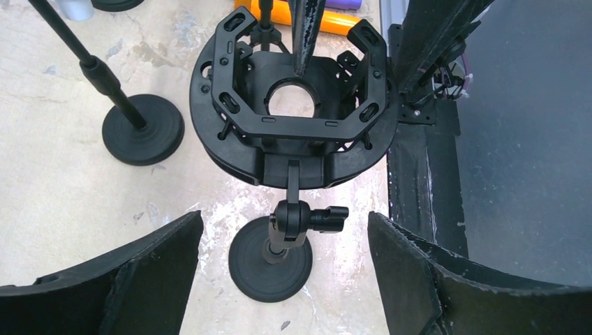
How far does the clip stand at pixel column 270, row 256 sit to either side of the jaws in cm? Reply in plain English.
For the clip stand at pixel column 270, row 256: 3.0 cm left.

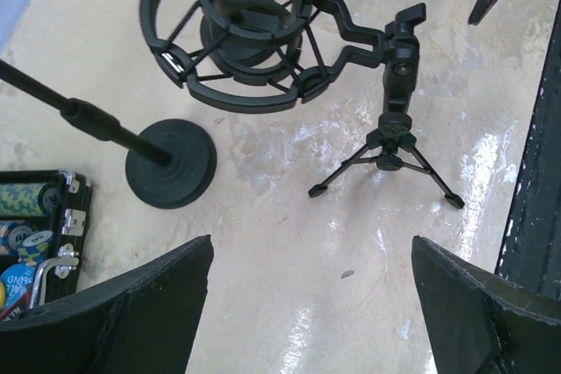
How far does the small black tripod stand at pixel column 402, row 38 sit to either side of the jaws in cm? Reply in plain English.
For the small black tripod stand at pixel column 402, row 38: 4.7 cm right.

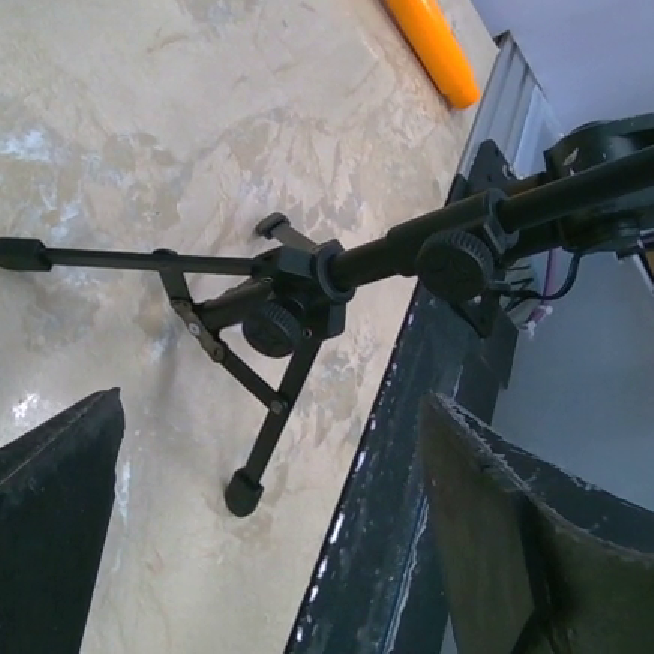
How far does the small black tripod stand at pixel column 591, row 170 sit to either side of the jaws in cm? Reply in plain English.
For the small black tripod stand at pixel column 591, row 170: 8.9 cm right.

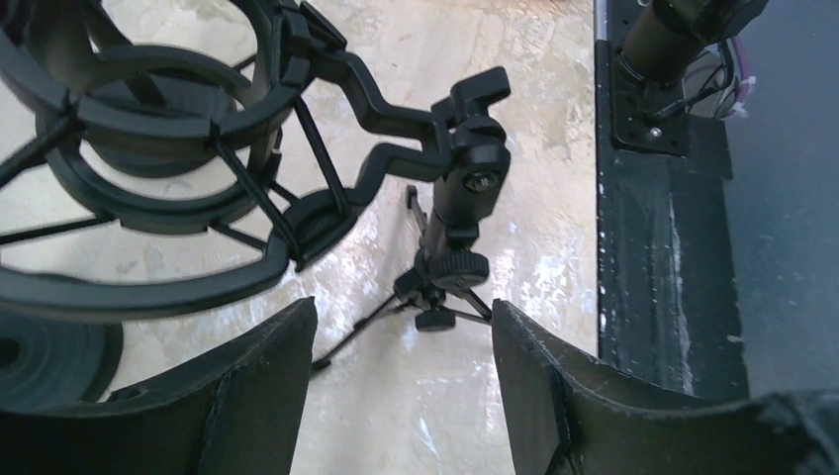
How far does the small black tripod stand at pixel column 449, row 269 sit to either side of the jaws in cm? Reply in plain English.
For the small black tripod stand: 1.6 cm right.

